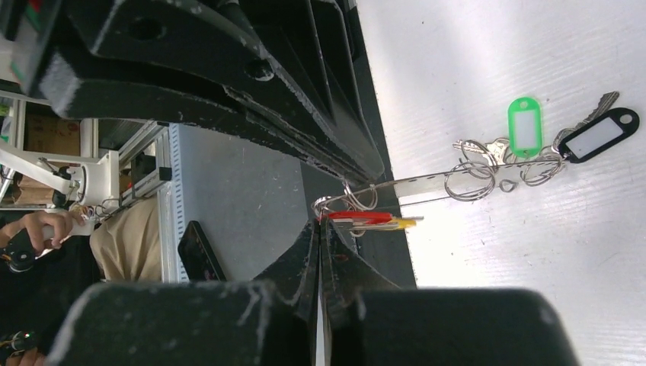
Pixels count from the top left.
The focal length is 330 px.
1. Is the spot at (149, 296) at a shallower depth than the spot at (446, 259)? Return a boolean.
True
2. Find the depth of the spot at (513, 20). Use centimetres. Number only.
27
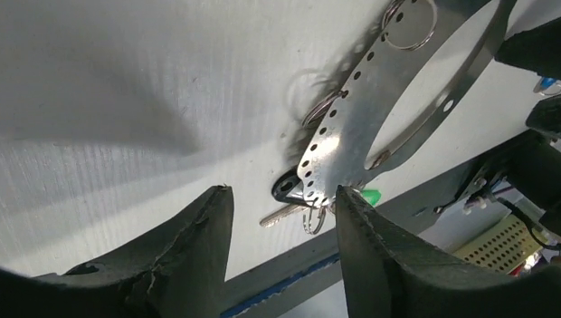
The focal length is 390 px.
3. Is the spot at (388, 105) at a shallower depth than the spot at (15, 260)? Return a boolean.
False
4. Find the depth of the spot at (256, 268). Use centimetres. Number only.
26
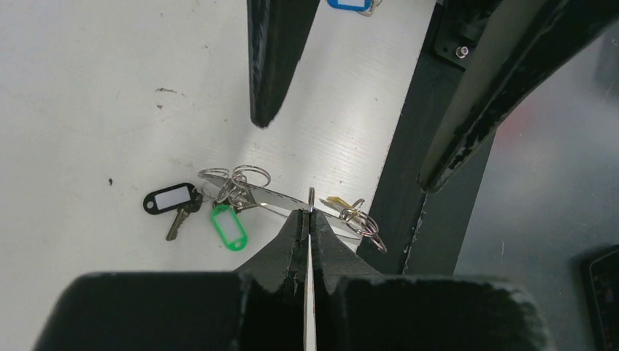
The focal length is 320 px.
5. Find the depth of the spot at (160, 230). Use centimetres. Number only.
29
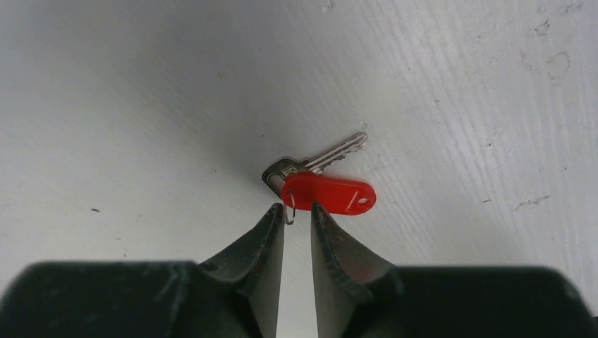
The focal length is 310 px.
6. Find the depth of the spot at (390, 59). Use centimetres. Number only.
11
